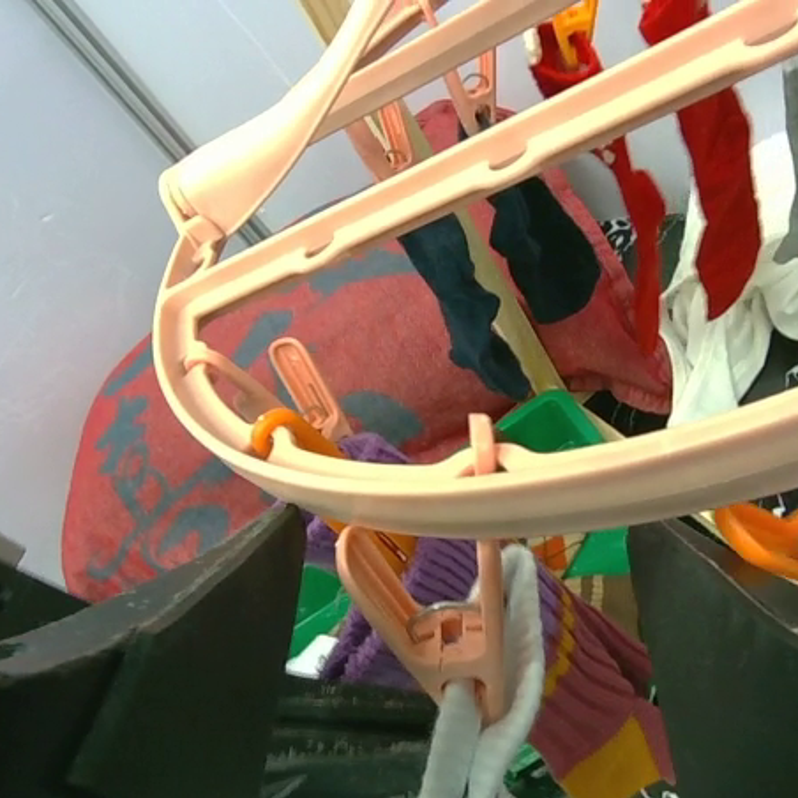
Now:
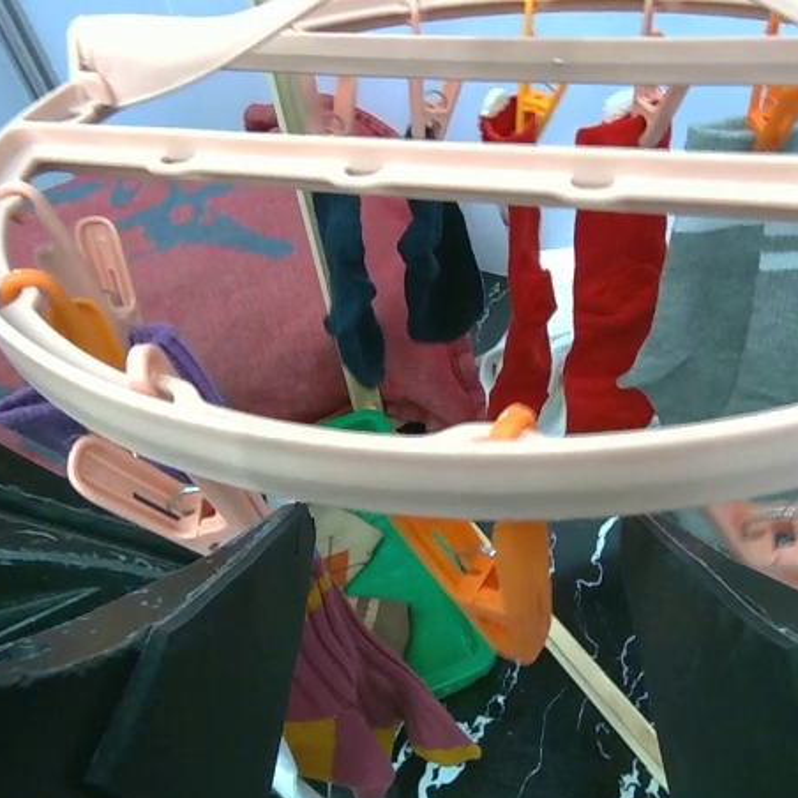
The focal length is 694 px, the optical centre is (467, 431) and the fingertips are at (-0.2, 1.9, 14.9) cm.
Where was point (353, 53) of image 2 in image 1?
[392, 76]
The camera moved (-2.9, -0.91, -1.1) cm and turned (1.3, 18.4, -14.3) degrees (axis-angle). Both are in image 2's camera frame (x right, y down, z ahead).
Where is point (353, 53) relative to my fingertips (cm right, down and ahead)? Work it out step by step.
In image 1: (392, 76)
Lens distortion: small
With the camera's turn undone = (392, 76) rotated by (-1.3, -18.4, 14.3) degrees = (253, 35)
Parallax in x = 253 − 353 = -100 px
Pixels from centre = 253 − 467 = -214 px
Depth = (focal length × move right − pixels from centre × move ahead) ÷ parallax = (694 × (-2.9) − (-214) × (-1.1)) ÷ (-100) = (-2012.6 − 235.4) ÷ (-100) = -2248 ÷ (-100) = 22.5 cm
Right of the camera = (x − centre x) × depth ÷ focal length = (353 − 467) × 22.5 ÷ 694 = -3.7 cm
Down from the camera = (y − centre y) × depth ÷ focal length = (53 − 431) × 22.5 ÷ 694 = -12.3 cm
Offset = (right, down, depth) − fingertips = (-3.7, -12.3, 22.5) − (-0.2, 1.9, 14.9) = (-3.5, -14.2, 7.6) cm
Between the fingers? no
